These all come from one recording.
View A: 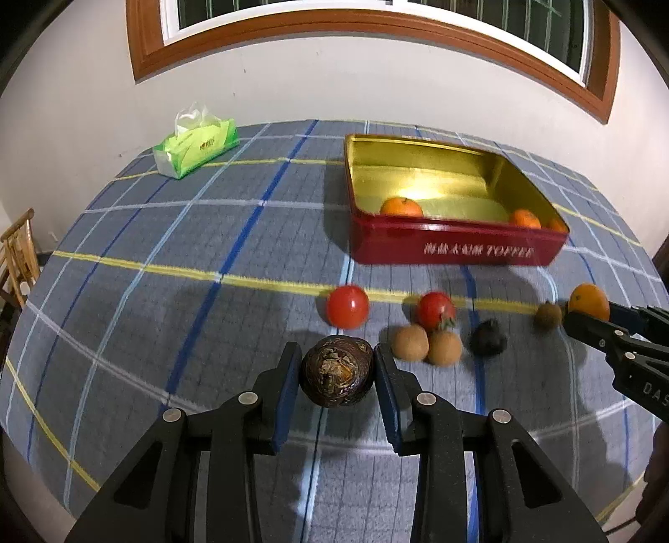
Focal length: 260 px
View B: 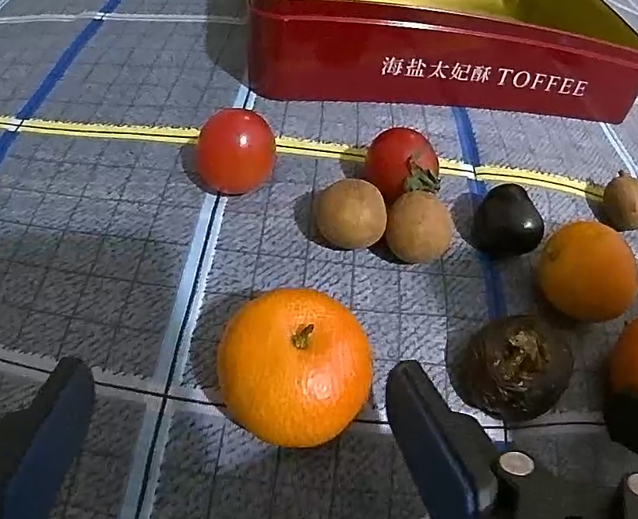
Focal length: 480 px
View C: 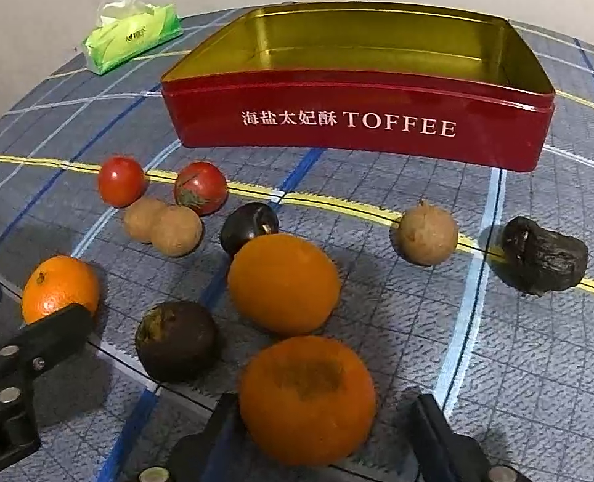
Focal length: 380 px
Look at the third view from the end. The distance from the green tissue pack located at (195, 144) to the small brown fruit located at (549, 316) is 489 mm.
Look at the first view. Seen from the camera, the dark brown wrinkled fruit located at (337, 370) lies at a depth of 101 mm.
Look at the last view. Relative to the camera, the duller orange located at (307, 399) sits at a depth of 95 mm.
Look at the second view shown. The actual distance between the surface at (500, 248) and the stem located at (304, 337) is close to 92 mm.
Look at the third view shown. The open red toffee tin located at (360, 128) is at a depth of 200 mm.
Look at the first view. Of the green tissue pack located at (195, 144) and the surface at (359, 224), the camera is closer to the surface at (359, 224).
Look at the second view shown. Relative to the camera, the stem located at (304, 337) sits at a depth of 111 mm.
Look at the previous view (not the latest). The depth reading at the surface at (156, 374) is 133 mm.
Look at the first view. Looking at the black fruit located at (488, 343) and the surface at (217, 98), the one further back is the surface at (217, 98).
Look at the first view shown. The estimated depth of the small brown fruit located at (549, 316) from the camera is 158 mm.
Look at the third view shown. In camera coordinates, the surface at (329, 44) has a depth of 331 mm.
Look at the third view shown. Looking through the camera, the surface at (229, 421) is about 95 mm away.
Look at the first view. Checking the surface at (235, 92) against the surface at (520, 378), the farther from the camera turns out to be the surface at (235, 92).
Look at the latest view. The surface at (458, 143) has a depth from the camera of 187 mm.
